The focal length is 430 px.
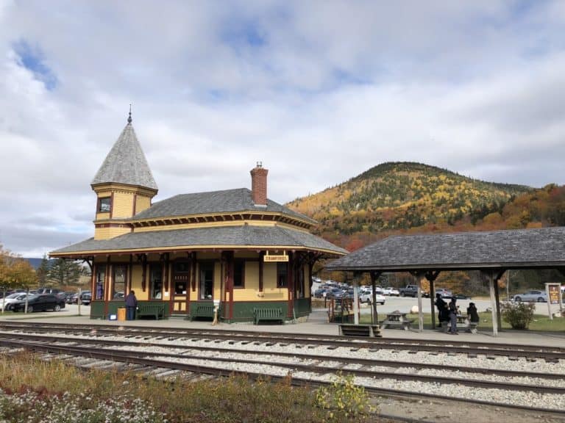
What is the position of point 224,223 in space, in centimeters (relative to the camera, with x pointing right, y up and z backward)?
(-331, -69, -2450)

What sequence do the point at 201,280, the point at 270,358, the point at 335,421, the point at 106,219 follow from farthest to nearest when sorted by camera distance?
the point at 106,219 → the point at 201,280 → the point at 270,358 → the point at 335,421

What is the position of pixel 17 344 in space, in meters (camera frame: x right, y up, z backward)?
(-8.95, -4.48, -14.62)

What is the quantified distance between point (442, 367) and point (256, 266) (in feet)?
43.8

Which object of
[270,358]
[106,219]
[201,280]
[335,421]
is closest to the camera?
[335,421]

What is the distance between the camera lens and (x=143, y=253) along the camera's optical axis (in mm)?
24156

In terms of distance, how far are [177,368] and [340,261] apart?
1055cm

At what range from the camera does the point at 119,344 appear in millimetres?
14516

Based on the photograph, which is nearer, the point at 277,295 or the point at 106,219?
the point at 277,295

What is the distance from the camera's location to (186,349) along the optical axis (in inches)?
535

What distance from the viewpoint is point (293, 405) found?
6.67 m

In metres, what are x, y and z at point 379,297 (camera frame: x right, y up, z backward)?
(9.74, -8.70, -43.62)

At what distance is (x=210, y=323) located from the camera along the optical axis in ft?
70.8

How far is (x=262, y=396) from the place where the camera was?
22.9 ft

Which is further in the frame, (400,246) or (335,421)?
(400,246)

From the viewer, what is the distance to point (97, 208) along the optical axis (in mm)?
28406

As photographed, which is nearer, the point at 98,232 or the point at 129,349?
the point at 129,349

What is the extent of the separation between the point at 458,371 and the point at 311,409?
17.1 ft

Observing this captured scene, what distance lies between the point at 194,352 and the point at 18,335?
8.45 meters

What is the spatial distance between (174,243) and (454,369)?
52.0 ft

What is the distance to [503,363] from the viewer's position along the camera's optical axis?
11.2 meters

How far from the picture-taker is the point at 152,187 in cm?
2973

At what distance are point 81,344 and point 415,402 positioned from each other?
470 inches
